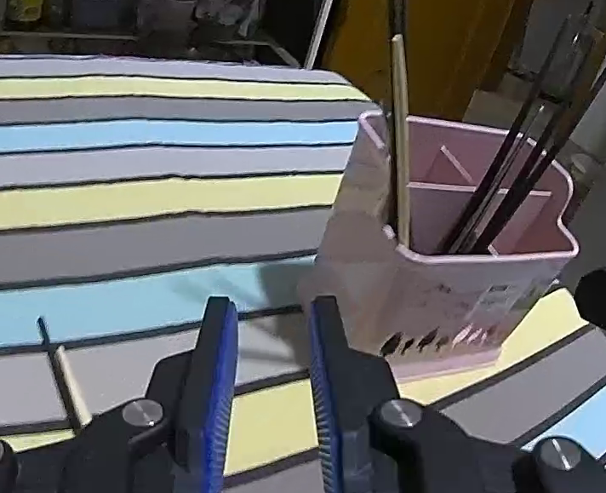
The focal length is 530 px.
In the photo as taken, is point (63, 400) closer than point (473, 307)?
Yes

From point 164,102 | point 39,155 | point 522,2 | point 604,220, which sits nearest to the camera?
point 39,155

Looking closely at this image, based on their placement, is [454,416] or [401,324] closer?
[401,324]

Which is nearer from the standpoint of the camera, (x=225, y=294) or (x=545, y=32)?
(x=225, y=294)

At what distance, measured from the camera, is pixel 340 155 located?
1.846 ft

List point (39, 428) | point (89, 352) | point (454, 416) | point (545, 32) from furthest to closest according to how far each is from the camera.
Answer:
1. point (545, 32)
2. point (454, 416)
3. point (89, 352)
4. point (39, 428)

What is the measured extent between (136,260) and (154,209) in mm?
61

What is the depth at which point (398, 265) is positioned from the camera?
26.9cm

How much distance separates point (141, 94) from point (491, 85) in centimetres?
335.3

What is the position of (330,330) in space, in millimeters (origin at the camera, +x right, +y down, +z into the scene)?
(6, 18, 109)

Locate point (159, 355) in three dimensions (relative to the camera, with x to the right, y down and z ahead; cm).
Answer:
(-8.6, 6.8, 30.5)

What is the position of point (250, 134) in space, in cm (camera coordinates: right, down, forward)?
(-5.5, -11.8, 54.3)

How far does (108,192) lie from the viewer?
1.318 feet

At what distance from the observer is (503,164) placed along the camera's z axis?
11.64 inches

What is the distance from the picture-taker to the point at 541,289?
32.9cm

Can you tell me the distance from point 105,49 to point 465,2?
1.337 meters

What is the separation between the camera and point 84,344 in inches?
11.53

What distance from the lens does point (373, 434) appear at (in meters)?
0.081

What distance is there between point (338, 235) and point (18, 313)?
209 mm

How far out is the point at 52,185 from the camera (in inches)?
15.23

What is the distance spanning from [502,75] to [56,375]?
3.737 metres

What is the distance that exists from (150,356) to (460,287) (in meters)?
0.186

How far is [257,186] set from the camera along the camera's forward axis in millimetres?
467
